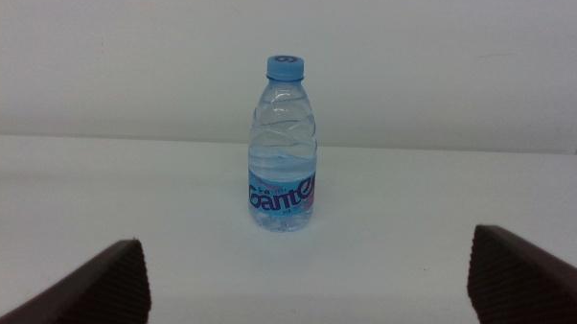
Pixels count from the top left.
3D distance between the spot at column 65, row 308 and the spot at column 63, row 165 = 50.8 cm
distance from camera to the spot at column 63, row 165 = 53.5 cm
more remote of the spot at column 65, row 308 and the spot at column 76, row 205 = The spot at column 76, row 205
